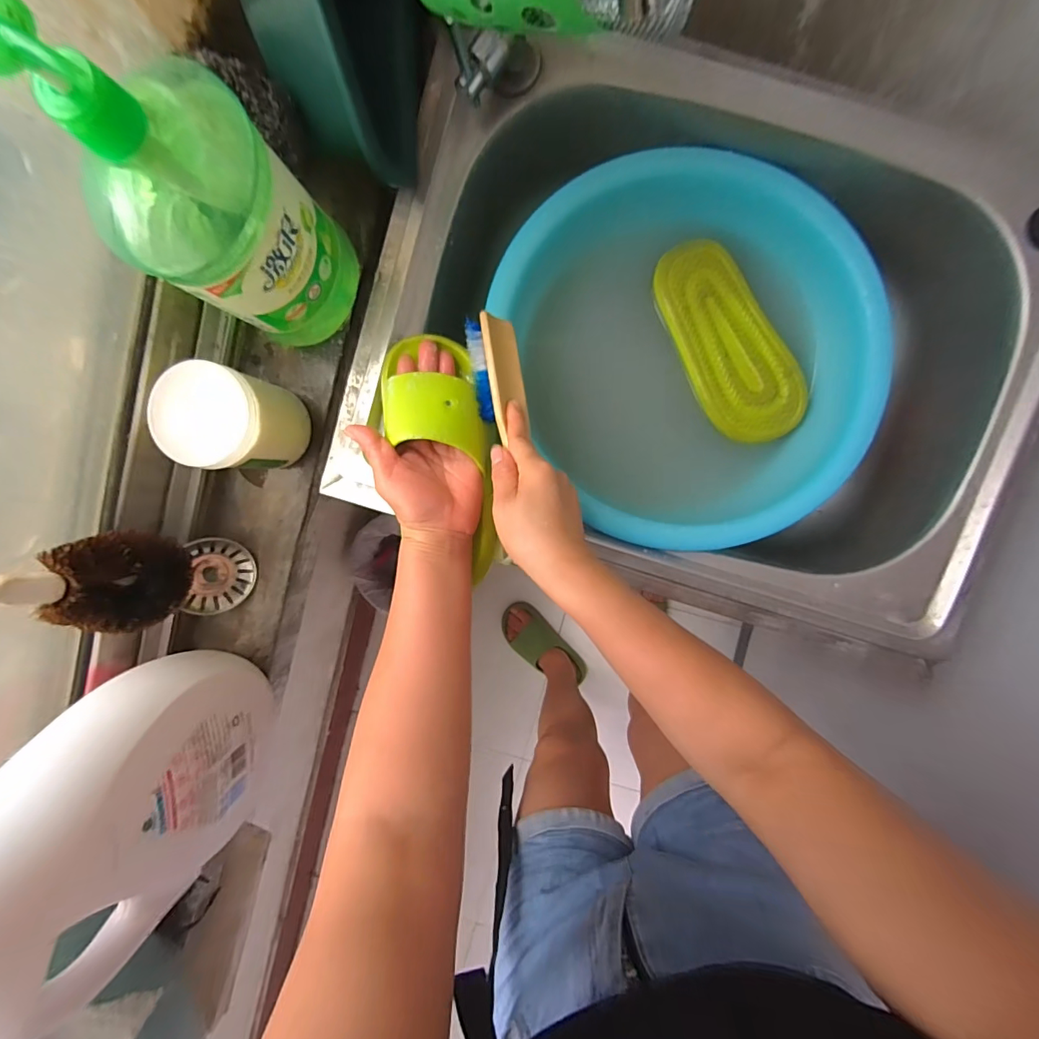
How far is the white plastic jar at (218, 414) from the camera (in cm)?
41.0
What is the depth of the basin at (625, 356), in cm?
50.7
